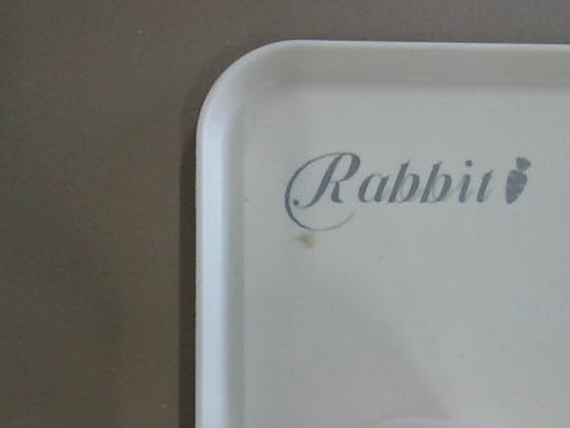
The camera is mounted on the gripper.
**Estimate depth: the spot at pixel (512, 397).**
The depth is 8.7 inches.

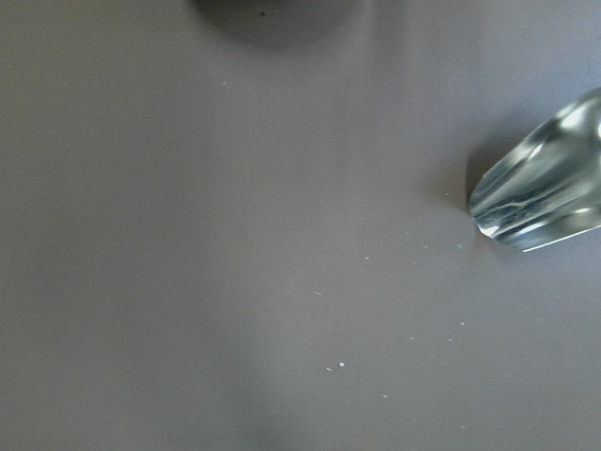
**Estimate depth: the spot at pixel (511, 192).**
The depth is 13.1 inches.

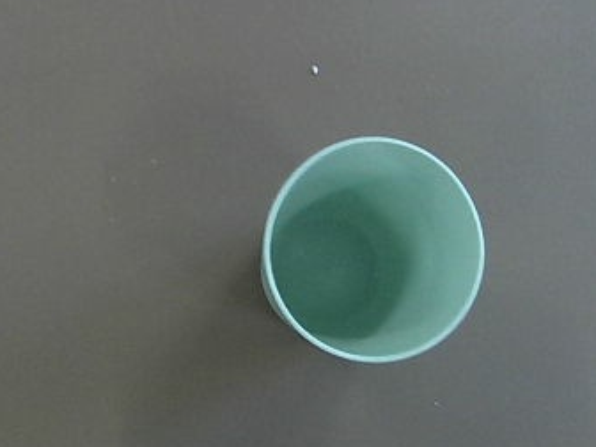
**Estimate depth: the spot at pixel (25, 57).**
The depth is 13.7 inches.

